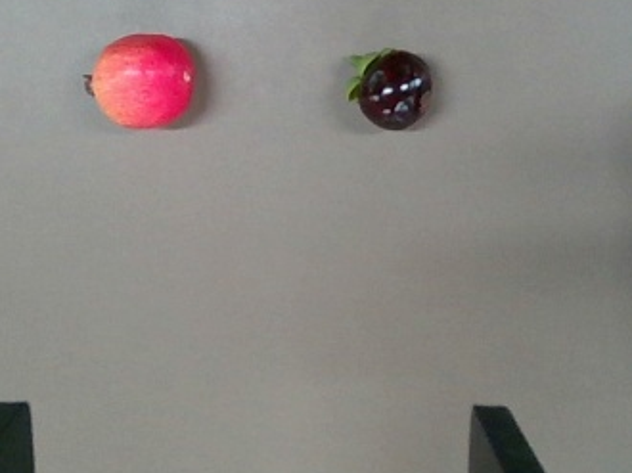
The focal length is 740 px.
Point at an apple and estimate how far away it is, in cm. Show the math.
Location: (140, 83)
Edge pixels: (85, 80), (192, 80)
Apparent span = 192 − 85 = 107 px
Physical span ≈ 8.4 cm
Distance = focal length × physical span / apparent span = 740 × 8.4 / 107 = 58.1 cm
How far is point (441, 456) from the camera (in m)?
0.646
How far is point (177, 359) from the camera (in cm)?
66.1
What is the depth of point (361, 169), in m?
0.622
